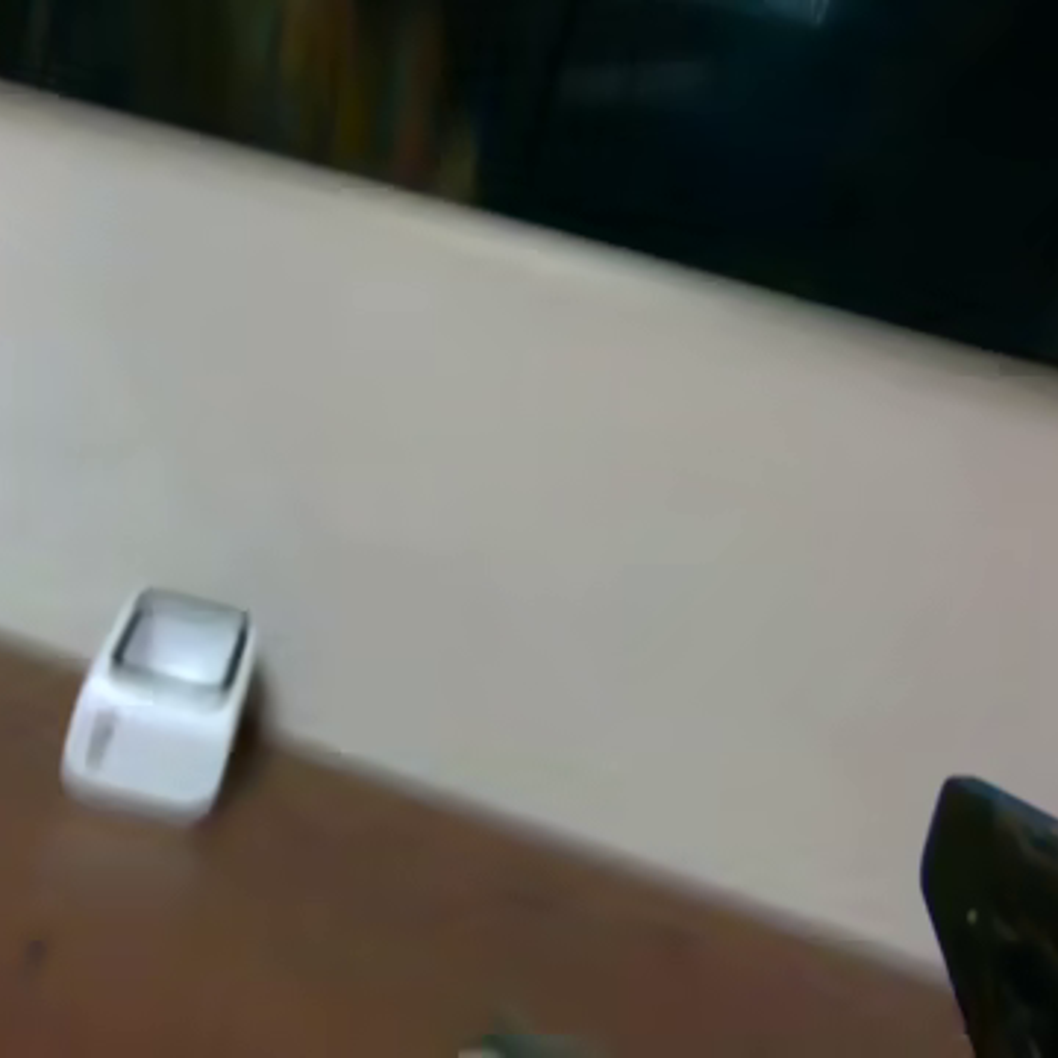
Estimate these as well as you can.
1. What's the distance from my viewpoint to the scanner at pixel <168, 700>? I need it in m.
0.534
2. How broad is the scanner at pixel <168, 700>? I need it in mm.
90
